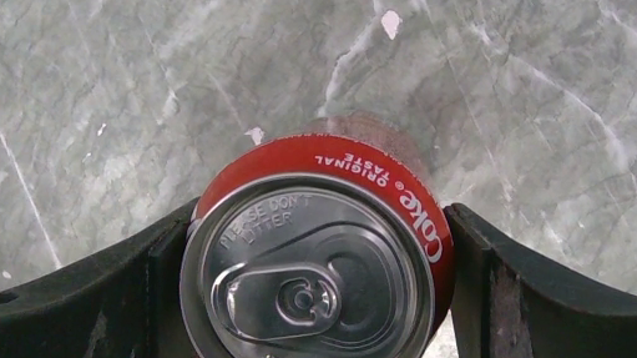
L/R offset to the red Coke can at <309, 292> from the tips (centimetres)? Answer: 0.6 cm to the left.
